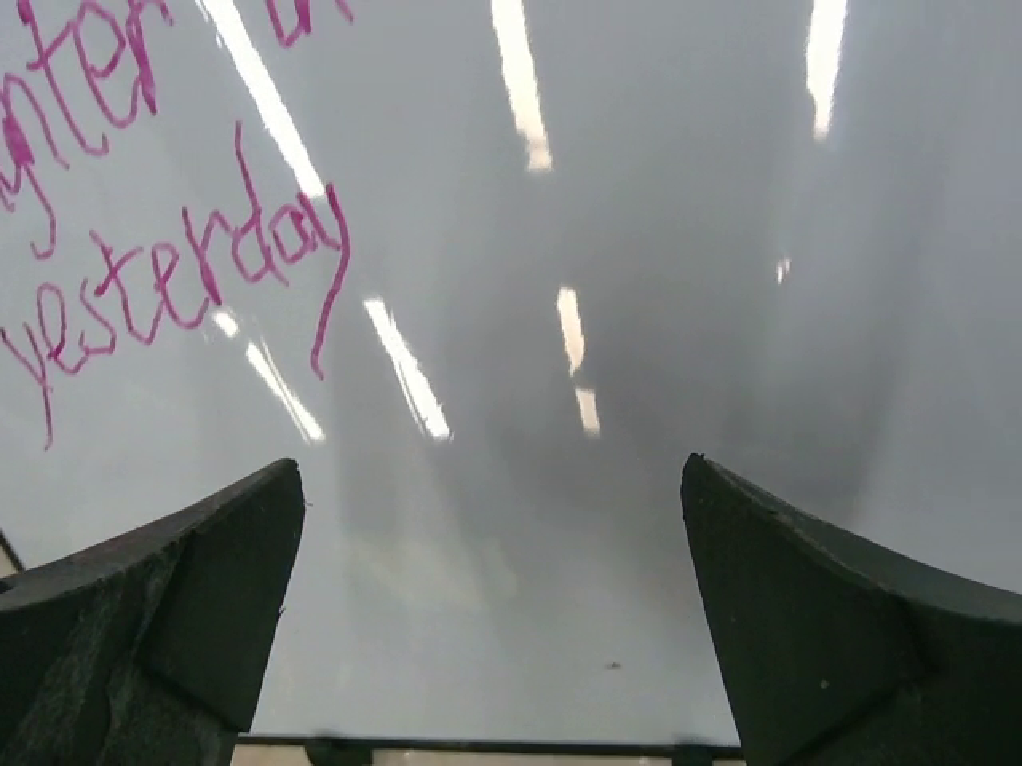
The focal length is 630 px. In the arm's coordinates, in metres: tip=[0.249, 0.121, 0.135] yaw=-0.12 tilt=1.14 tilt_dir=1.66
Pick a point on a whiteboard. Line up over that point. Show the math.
Whiteboard: at (481, 259)
Going straight down, the gripper lands at: (543, 482)
Gap right in the image: about -0.002 m
Gap up in the image: about 0.054 m
Image right, in the arm's axes = (cos(yaw), sin(yaw)) = (cos(-0.12), sin(-0.12)) = (0.993, -0.120)
Image up, in the arm's axes = (-sin(yaw), cos(yaw)) = (0.120, 0.993)
Move = gap right * image right + gap up * image up = -0.002 * (0.993, -0.120) + 0.054 * (0.120, 0.993) = (0.004, 0.054) m
Target = tip + move = (0.249, 0.121) + (0.004, 0.054) = (0.253, 0.175) m
Distance to move = sqrt(0.004^2 + 0.054^2) = 0.054 m
Already lined up (within 0.02 m)? 0.054 >= 0.02, so no
